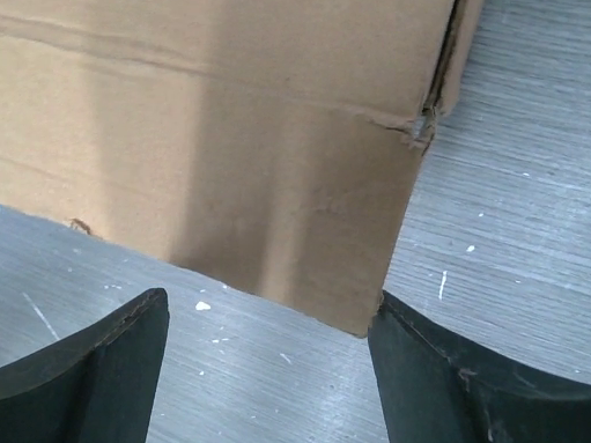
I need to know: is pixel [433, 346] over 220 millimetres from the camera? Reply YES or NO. NO.
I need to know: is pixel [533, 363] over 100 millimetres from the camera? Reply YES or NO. YES.
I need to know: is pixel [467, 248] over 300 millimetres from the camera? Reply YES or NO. NO.
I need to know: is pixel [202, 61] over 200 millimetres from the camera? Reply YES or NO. NO.
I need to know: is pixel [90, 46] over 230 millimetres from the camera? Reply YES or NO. NO.
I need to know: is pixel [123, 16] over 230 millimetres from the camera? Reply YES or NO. NO.
